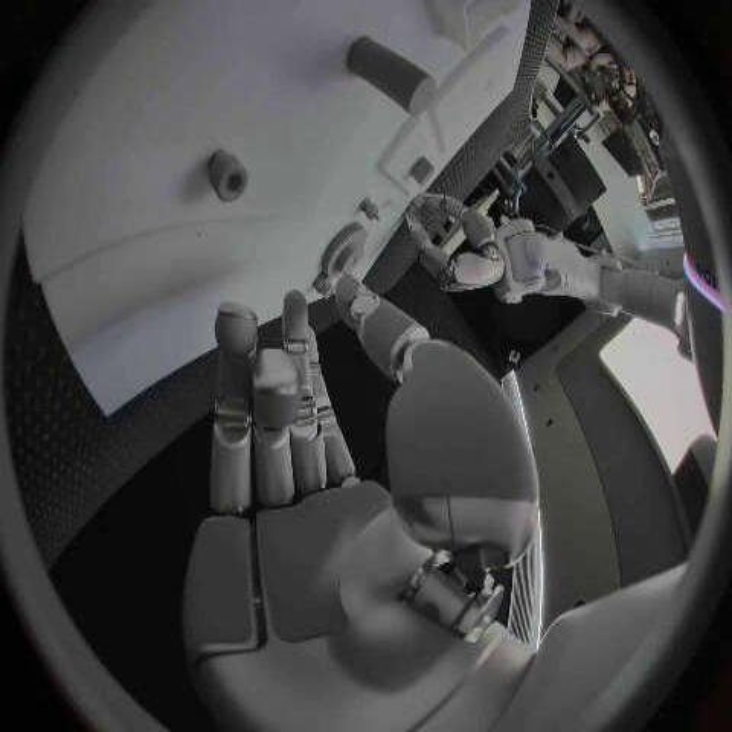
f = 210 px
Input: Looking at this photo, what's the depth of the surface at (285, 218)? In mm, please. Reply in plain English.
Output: 125 mm.
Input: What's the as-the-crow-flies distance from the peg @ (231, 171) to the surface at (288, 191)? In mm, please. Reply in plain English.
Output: Around 65 mm, point to point.
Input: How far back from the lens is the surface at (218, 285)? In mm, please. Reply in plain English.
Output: Around 119 mm.
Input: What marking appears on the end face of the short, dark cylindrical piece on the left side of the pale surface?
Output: A dark round spot
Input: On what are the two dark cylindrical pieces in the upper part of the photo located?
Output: On the pale panel
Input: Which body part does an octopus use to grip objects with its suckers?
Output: An octopus uses its arms, which are lined with suckers, to grip objects.
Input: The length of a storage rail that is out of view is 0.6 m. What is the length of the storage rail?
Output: 0.6 m
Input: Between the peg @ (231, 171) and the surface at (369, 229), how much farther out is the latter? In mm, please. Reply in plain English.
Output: It's 195 mm deeper.
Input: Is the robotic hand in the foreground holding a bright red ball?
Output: No, the robotic hand is not holding a bright red ball.
